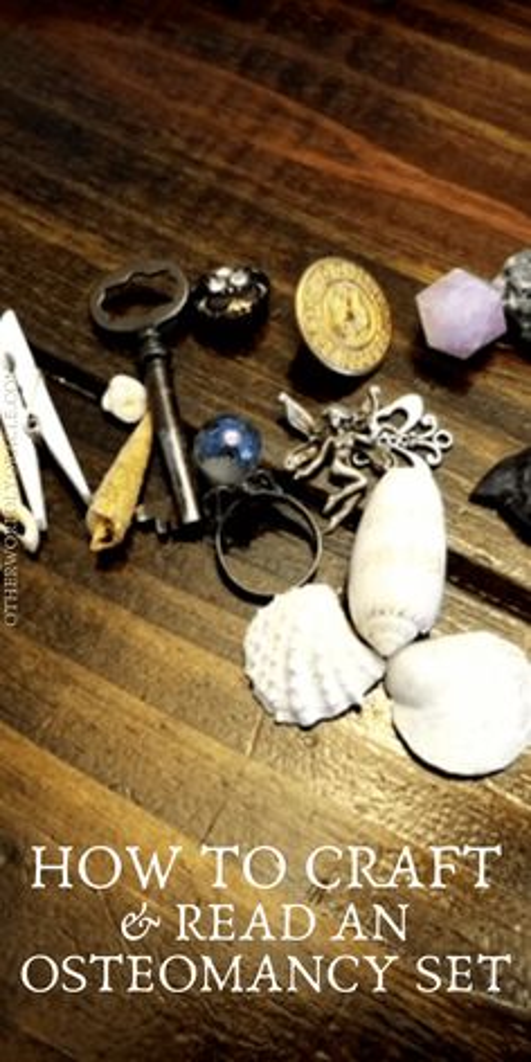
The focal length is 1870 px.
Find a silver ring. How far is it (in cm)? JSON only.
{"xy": [241, 523], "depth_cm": 36.3}
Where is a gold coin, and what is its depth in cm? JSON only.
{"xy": [343, 316], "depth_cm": 37.3}
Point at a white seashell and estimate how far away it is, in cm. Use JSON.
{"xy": [399, 561], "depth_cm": 34.2}
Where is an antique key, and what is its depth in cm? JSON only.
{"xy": [142, 325], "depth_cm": 37.4}
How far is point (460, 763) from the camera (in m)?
0.34
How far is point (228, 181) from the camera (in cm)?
40.5
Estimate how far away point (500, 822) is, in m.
0.34
